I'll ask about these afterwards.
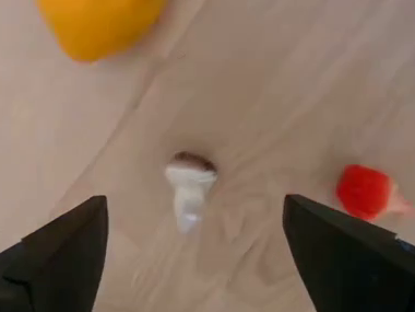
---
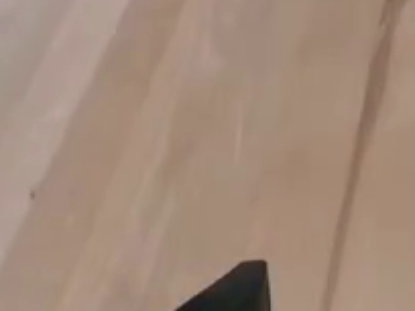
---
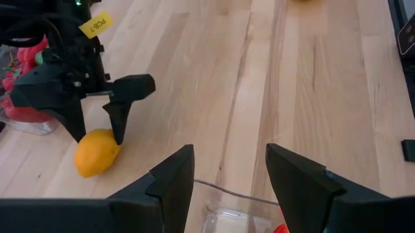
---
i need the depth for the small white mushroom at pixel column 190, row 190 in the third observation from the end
18.8 cm
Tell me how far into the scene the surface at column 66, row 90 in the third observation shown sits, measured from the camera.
23.9 cm
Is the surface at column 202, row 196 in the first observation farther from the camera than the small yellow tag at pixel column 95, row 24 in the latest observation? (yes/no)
No
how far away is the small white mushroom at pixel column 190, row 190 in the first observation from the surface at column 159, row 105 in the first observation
4.7 cm
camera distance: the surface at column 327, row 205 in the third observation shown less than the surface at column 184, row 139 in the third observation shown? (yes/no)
Yes
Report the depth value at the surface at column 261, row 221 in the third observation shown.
24.6 cm
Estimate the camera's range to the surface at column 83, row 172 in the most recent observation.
29.9 cm
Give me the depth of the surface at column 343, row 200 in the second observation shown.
33.5 cm
